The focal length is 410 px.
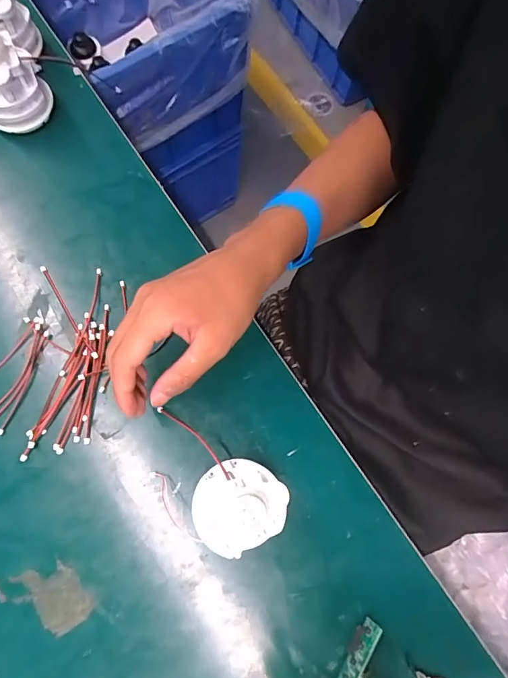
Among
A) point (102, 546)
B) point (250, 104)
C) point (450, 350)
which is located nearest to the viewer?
point (450, 350)

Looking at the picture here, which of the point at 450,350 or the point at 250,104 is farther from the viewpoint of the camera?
the point at 250,104

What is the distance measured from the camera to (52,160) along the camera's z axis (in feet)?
1.397

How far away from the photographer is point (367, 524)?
13.52 inches

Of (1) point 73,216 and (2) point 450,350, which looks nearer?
(2) point 450,350

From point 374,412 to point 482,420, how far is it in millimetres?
100

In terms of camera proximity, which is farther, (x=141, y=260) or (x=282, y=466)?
(x=141, y=260)

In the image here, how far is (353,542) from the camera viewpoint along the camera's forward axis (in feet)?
1.111

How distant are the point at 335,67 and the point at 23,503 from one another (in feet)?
5.357

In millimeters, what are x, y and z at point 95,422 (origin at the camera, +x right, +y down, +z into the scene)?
(-141, 74, 347)

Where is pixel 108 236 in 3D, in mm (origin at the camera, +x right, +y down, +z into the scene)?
(-146, -101, 409)

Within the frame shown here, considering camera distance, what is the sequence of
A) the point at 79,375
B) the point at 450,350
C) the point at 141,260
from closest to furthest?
1. the point at 450,350
2. the point at 79,375
3. the point at 141,260

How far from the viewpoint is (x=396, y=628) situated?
12.76 inches

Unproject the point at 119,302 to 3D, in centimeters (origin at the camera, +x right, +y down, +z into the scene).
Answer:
(-13.0, -3.4, 38.7)

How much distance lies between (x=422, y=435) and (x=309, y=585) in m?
0.161

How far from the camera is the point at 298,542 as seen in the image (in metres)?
0.334

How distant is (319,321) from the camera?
0.423 meters

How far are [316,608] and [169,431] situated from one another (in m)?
0.190

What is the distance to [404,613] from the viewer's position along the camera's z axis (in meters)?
0.327

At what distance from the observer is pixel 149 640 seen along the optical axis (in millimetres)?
302

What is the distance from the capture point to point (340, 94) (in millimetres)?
1495

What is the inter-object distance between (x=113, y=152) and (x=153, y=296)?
0.259 meters

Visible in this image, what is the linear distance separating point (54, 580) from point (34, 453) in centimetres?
10.4
